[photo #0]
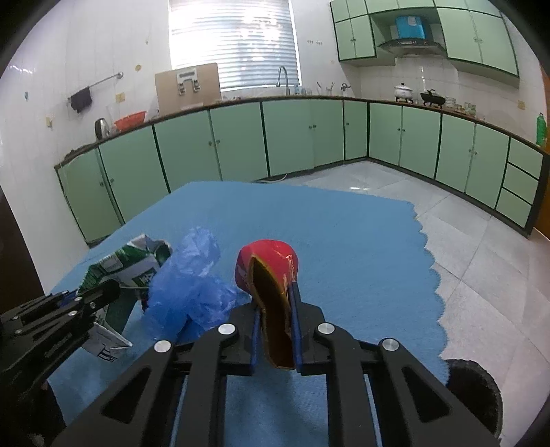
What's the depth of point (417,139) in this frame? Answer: approx. 160 cm
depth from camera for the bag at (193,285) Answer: approx. 13 cm
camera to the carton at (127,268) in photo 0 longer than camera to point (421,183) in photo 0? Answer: no
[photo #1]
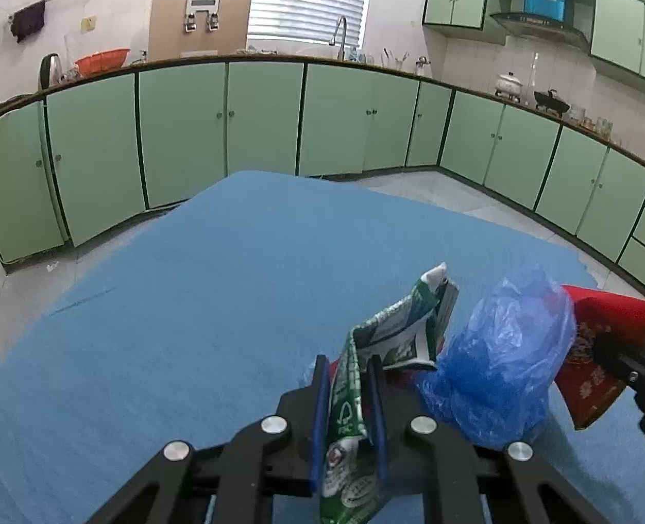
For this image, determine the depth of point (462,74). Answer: approx. 246 cm
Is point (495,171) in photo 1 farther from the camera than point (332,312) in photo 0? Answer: yes
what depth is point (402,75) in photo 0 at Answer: approx. 172 cm
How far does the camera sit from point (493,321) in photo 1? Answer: approx. 13 cm
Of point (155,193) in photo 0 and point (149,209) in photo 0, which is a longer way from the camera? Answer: point (155,193) in photo 0
